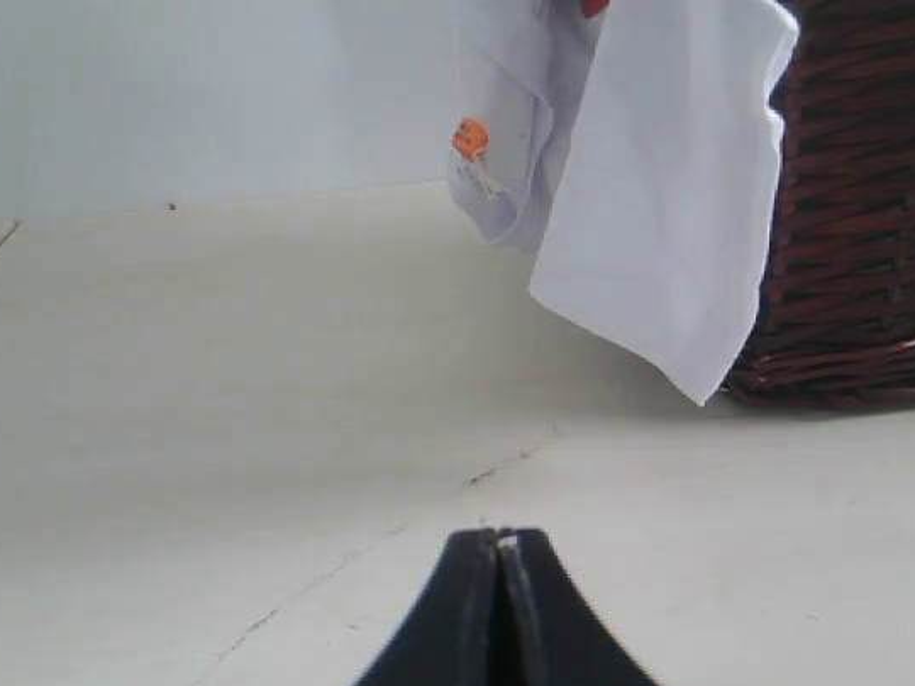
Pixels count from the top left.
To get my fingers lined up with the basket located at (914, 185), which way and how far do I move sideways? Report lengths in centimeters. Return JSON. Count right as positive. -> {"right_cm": 16.6}
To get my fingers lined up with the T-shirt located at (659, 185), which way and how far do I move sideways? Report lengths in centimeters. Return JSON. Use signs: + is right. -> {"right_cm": 6.3}
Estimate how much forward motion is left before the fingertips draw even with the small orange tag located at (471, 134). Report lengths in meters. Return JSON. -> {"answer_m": 0.314}
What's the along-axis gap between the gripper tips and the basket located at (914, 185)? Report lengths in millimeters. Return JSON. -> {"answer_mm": 233}
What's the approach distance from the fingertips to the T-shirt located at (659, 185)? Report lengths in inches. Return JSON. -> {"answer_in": 8.4}
